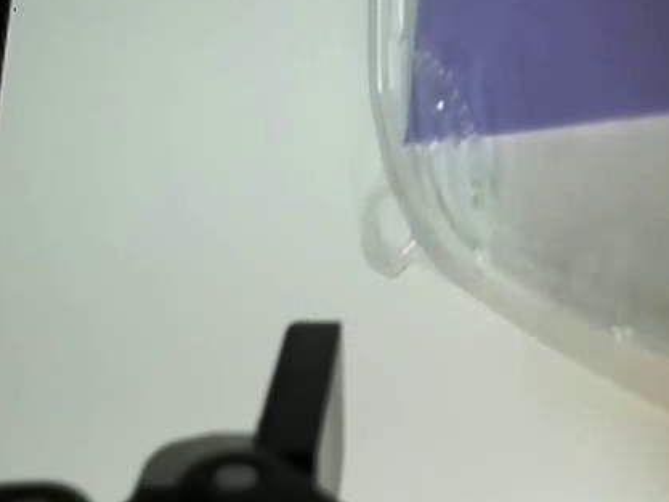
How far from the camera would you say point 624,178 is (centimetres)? 24 cm.
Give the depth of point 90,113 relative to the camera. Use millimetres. 510 mm.
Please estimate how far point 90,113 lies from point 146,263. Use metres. 0.10 m.
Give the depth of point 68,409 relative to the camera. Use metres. 0.50 m.
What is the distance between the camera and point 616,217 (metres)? 0.24 m.
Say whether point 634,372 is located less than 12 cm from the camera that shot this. No.
